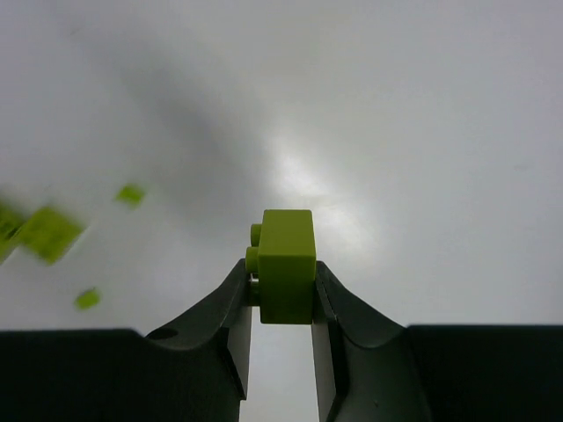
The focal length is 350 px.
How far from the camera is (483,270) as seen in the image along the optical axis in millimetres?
324

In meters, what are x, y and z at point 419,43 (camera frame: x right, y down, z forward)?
(0.104, -0.137, 0.273)

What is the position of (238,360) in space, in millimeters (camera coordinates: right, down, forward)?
(-12, 37, 87)

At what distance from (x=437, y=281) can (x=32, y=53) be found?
374 millimetres

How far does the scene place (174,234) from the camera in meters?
0.282

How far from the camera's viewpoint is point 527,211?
12.45 inches

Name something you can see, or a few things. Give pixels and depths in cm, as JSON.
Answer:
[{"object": "lime brick", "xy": [287, 263], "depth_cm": 11.5}]

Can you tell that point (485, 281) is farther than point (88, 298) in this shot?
Yes

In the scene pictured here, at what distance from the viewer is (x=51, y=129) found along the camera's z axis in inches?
10.02

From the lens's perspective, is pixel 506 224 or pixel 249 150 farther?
pixel 506 224

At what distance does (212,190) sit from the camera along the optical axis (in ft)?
0.913

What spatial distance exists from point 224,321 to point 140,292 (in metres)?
0.239

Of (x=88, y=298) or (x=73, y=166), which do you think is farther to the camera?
(x=88, y=298)

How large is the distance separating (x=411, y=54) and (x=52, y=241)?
0.310 meters

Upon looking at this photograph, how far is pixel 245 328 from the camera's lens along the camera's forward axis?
0.100m

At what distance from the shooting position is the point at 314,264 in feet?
0.383

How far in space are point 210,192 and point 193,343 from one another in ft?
0.734

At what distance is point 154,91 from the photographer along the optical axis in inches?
10.14
